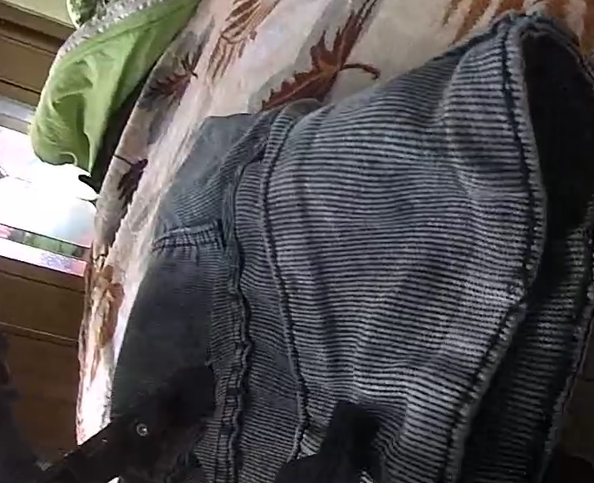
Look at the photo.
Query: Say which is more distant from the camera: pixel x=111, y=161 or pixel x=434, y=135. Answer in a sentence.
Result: Pixel x=111, y=161 is farther.
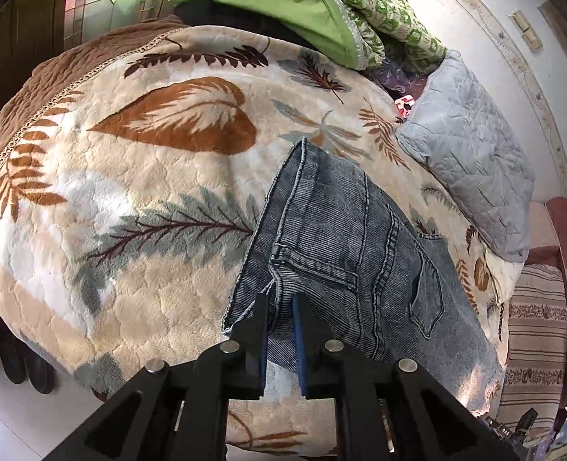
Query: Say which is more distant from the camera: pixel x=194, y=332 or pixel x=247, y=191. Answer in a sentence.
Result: Pixel x=247, y=191 is farther.
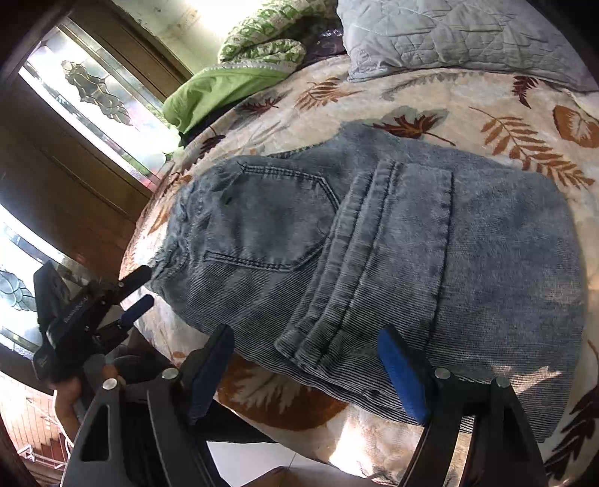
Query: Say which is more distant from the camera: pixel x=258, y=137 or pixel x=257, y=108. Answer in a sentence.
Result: Pixel x=257, y=108 is farther.
